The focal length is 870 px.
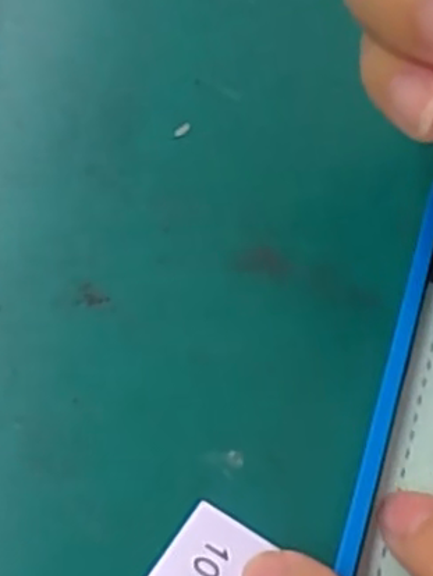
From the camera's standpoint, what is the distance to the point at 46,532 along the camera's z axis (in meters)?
0.150

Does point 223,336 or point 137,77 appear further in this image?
point 137,77

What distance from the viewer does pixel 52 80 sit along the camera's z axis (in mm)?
206

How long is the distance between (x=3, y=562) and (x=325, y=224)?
0.095 metres

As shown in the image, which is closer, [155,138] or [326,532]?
[326,532]

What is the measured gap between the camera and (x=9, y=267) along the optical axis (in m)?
0.178

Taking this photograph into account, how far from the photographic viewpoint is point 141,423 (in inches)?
6.34

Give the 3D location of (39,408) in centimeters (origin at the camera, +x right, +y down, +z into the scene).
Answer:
(-3.4, 2.3, 16.2)

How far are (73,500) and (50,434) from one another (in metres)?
0.013

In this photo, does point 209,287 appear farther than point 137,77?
No

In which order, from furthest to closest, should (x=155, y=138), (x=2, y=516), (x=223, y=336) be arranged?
1. (x=155, y=138)
2. (x=223, y=336)
3. (x=2, y=516)

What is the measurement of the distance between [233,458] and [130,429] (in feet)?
0.066

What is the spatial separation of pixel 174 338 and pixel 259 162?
1.90 inches

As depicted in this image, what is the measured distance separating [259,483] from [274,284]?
0.140 feet

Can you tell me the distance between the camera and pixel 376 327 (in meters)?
0.174

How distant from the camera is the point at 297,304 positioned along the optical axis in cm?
17.7

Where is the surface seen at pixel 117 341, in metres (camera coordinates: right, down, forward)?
(-0.019, 0.011, 0.170)

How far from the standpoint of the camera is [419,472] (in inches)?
6.10

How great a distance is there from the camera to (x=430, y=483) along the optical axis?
0.505 feet

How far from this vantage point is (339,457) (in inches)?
6.30

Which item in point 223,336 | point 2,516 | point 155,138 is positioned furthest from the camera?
point 155,138

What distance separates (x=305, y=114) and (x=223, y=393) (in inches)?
2.85

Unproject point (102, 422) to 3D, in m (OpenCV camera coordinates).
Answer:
(-0.021, 0.025, 0.161)
